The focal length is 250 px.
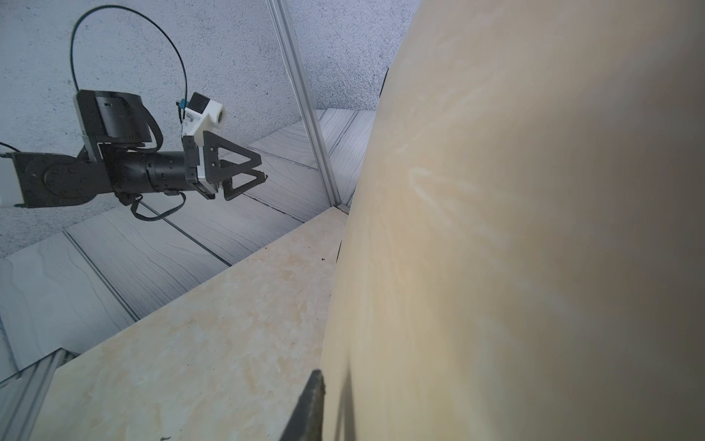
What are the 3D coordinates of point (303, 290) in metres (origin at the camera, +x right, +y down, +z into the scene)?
(-0.091, 0.110, 0.503)

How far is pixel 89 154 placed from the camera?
0.306 m

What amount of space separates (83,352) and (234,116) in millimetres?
627

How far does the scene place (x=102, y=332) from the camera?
58.4 centimetres

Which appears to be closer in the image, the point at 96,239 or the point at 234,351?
the point at 234,351

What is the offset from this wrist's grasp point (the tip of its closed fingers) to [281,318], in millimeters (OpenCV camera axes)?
(-127, 99, 369)

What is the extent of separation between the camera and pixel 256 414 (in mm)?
343

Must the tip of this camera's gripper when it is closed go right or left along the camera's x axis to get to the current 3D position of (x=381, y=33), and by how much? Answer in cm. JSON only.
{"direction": "right", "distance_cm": 5.6}

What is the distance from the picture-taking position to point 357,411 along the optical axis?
11.8 cm

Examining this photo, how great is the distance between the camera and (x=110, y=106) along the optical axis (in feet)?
1.037

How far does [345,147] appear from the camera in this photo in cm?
69.3

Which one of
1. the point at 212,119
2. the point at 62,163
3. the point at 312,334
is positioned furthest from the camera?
the point at 312,334

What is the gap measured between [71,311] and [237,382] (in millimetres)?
474

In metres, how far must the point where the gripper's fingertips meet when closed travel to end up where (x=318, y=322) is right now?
0.359

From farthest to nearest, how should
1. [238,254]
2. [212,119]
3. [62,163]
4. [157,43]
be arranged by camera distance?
[238,254], [157,43], [212,119], [62,163]

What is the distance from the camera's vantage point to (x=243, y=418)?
0.343 metres

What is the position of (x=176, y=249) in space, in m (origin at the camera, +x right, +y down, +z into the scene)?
(-0.425, 0.039, 0.610)

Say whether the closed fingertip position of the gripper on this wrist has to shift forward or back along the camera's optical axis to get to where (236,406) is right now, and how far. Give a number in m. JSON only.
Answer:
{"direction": "forward", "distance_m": 0.264}

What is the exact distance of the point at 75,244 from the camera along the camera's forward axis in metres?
0.515

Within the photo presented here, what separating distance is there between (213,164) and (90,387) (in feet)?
1.491

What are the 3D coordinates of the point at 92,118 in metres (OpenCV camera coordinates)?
(-0.318, -0.133, 0.306)

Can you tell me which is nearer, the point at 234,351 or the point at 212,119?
the point at 212,119

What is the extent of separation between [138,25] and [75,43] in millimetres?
109

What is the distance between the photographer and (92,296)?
0.557 metres

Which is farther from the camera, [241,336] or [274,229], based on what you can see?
[274,229]

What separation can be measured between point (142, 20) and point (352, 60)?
41.6 centimetres

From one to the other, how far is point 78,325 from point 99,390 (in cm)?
21.7
